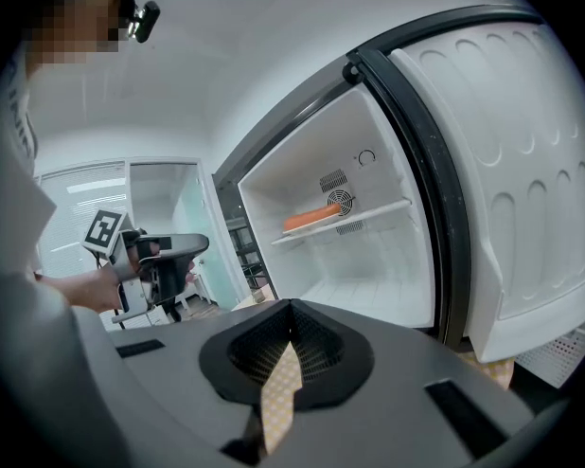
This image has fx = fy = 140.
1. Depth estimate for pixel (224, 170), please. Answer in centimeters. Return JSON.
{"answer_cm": 154.8}
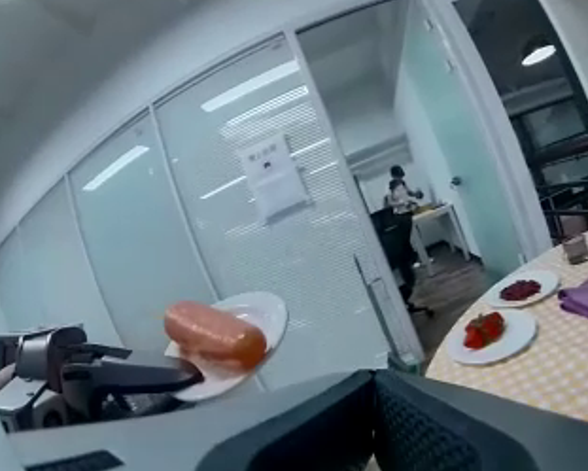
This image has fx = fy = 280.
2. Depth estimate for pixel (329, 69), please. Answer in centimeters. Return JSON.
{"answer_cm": 215.6}
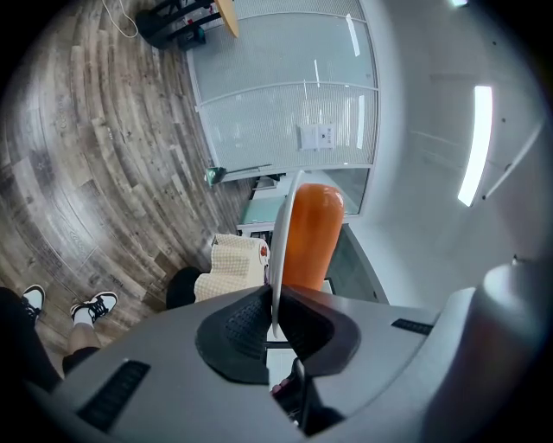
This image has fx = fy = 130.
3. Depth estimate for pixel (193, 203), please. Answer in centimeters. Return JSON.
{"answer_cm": 113.0}
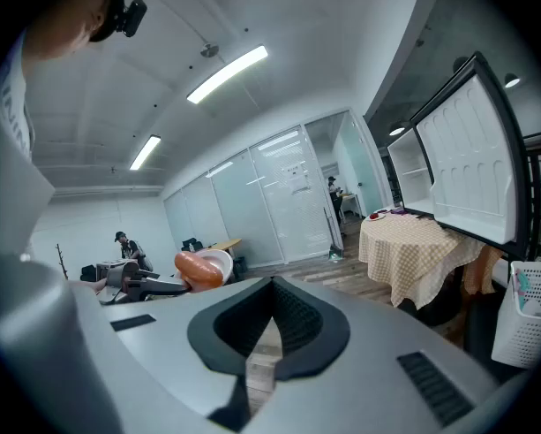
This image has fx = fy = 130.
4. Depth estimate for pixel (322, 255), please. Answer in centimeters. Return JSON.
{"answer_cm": 204.1}
